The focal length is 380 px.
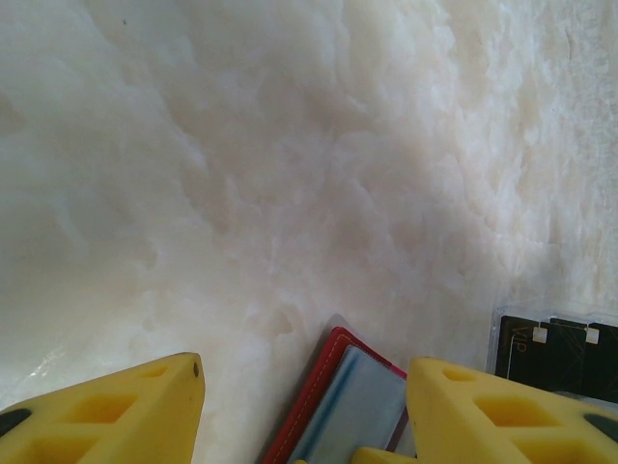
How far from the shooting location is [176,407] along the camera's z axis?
76 mm

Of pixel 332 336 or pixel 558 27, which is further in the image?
pixel 558 27

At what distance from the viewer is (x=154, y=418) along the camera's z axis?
6.6 cm

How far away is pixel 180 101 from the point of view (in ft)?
0.429

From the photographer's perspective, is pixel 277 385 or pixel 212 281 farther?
pixel 277 385

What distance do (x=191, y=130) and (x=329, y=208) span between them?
72 mm

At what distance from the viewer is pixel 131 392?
0.071 meters

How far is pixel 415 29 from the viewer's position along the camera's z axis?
0.665 ft

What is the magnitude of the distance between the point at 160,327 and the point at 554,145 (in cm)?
35.5

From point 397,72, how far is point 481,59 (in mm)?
88

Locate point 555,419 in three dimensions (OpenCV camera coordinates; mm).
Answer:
(42, 31, 62)

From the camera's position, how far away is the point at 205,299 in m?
0.144

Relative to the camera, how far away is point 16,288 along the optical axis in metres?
0.108

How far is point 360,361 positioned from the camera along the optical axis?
0.192 meters

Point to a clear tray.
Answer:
(495,334)

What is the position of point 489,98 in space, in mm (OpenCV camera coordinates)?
(126, -93, 255)

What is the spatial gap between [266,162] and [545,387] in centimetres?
26.8

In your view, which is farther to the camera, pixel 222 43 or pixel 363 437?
pixel 363 437
